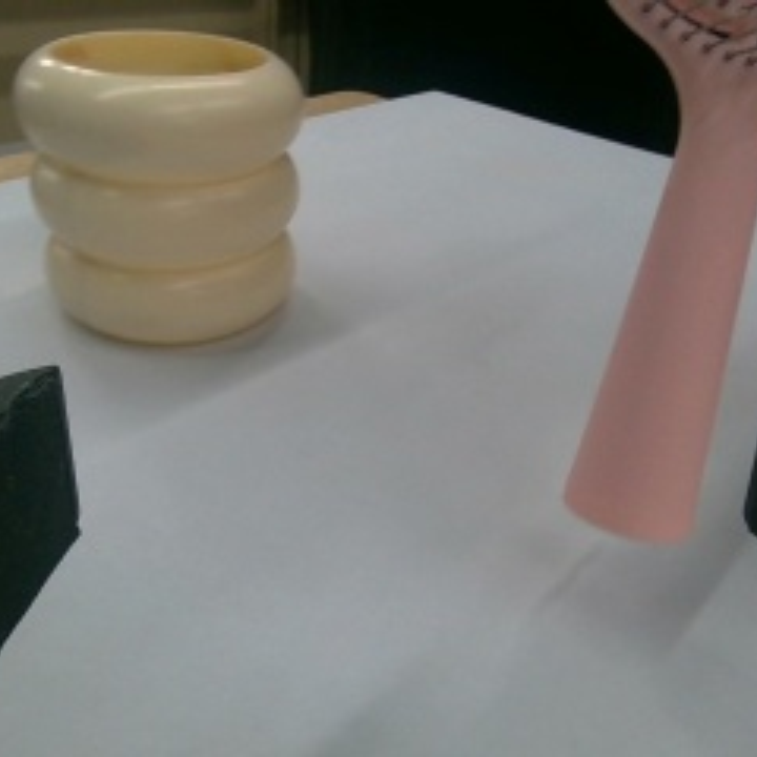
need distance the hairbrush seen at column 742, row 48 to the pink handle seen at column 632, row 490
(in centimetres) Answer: 9.4
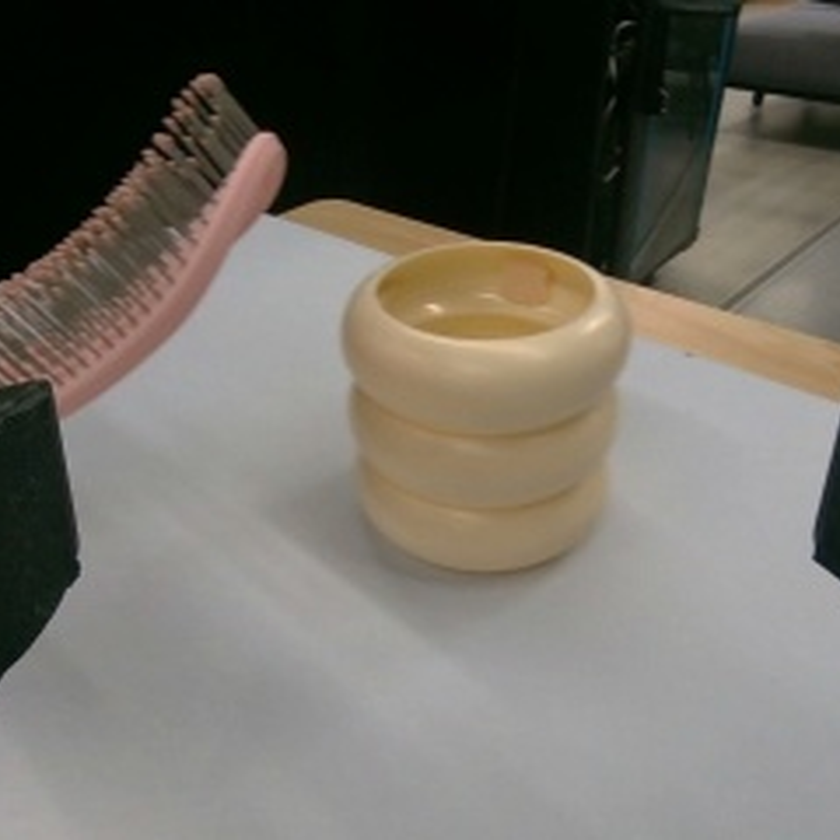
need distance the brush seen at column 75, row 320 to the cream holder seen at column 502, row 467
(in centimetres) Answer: 14.0
